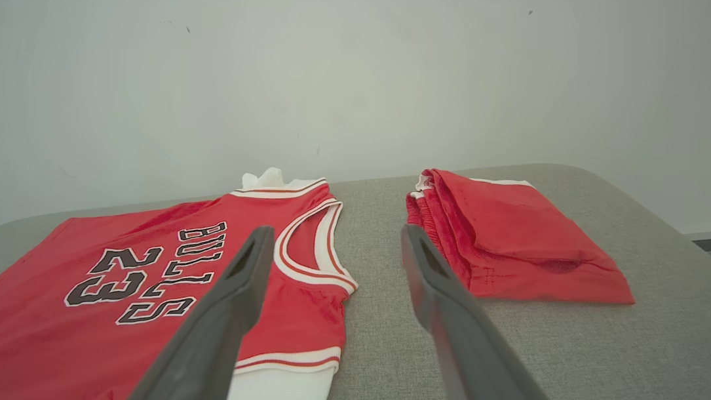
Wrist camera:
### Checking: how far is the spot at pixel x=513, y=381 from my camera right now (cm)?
It's about 5.8 cm away.

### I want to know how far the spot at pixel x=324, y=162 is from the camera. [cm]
It's about 63.4 cm away.

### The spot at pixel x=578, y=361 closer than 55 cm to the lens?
yes

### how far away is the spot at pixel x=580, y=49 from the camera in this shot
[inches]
The spot at pixel x=580, y=49 sits about 20.8 in away.

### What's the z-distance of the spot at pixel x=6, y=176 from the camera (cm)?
Estimated at 65.7 cm.

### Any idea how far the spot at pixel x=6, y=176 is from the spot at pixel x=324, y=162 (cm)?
Roughly 71.1 cm in a straight line.

